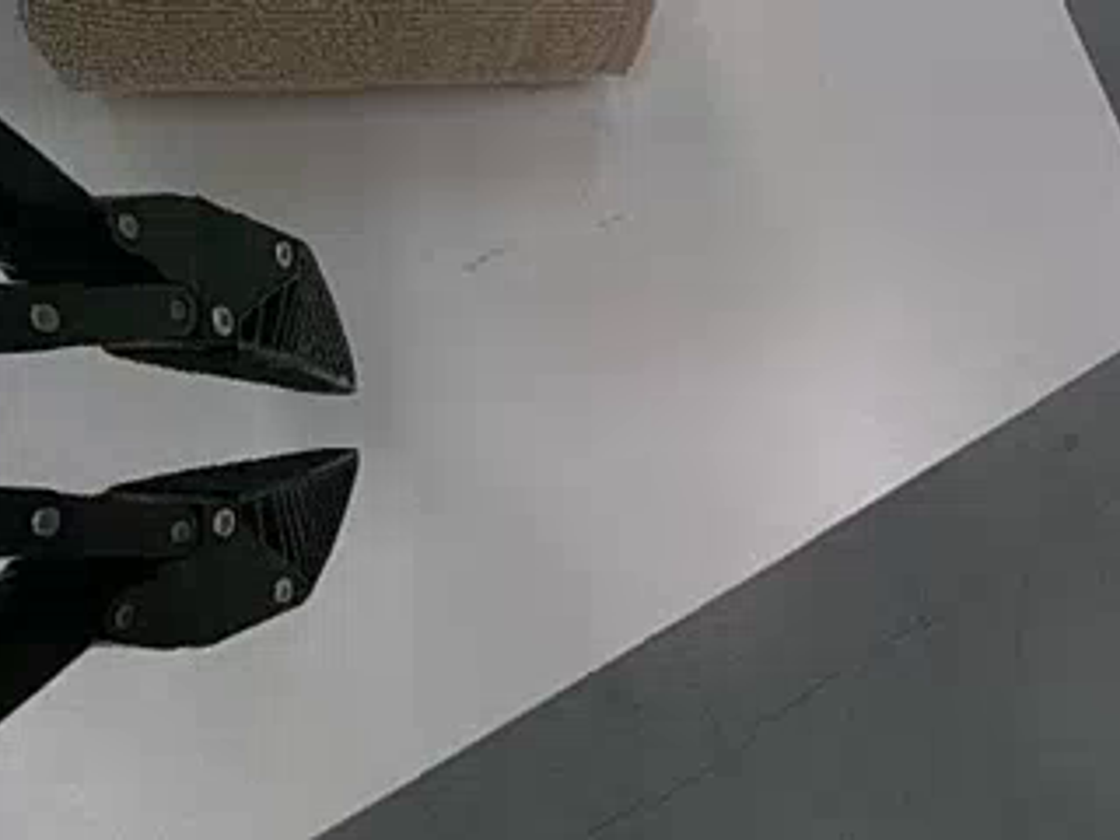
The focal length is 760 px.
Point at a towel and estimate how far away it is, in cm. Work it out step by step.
Location: (341, 40)
Endpoints: (40, 47), (638, 47)
Size in pixels = 638 - 40 = 598 px
True size ≈ 16.9 cm
Depth = focal length × true size / size in pixels = 760 × 16.9 / 598 = 21.5 cm
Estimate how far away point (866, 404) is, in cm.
29.7
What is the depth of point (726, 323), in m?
0.28
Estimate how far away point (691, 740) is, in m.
1.11
